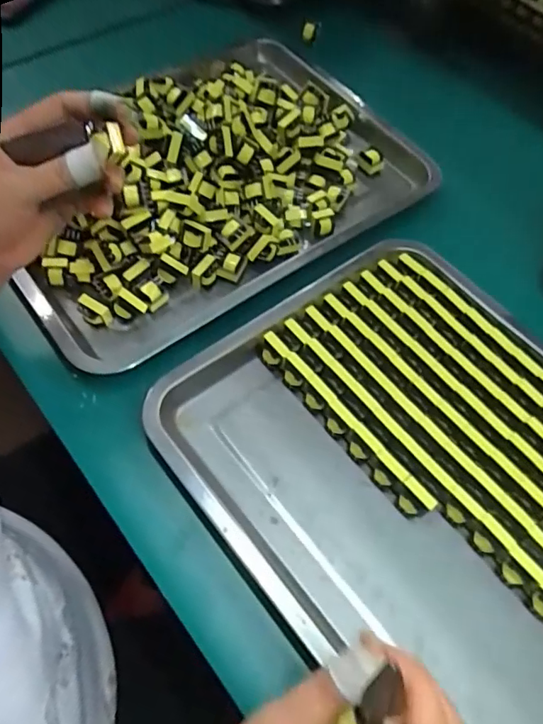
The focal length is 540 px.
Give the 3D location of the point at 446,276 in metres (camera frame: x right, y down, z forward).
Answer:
(0.151, -0.073, 0.470)

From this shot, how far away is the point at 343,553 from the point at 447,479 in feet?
0.284

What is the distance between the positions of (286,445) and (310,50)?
1.828 ft

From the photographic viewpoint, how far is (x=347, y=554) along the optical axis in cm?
36.3

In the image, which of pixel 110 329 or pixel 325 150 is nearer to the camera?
pixel 110 329

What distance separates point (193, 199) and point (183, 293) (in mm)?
77

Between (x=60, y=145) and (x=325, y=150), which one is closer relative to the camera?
(x=60, y=145)

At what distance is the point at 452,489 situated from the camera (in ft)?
1.198

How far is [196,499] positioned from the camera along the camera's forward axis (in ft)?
1.156

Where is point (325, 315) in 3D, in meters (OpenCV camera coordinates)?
(0.043, -0.037, 0.435)

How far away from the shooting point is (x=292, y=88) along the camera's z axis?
60.6 cm

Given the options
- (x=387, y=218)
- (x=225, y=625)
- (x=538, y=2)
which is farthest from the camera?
(x=538, y=2)

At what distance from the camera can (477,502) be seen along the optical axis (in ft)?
1.188

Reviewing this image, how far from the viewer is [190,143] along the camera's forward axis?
0.471 m

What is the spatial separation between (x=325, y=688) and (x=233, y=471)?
18.2 centimetres

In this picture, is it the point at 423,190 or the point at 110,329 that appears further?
the point at 423,190

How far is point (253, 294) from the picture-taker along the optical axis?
17.97 inches

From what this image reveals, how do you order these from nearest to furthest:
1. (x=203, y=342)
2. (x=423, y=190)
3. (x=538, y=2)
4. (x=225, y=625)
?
1. (x=225, y=625)
2. (x=203, y=342)
3. (x=423, y=190)
4. (x=538, y=2)

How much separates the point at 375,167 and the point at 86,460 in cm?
39.5

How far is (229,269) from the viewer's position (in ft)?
1.522

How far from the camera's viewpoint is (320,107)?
57.5 centimetres

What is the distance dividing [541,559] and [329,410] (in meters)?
0.166

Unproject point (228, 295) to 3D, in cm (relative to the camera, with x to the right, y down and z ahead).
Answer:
(-3.6, -5.7, 46.3)
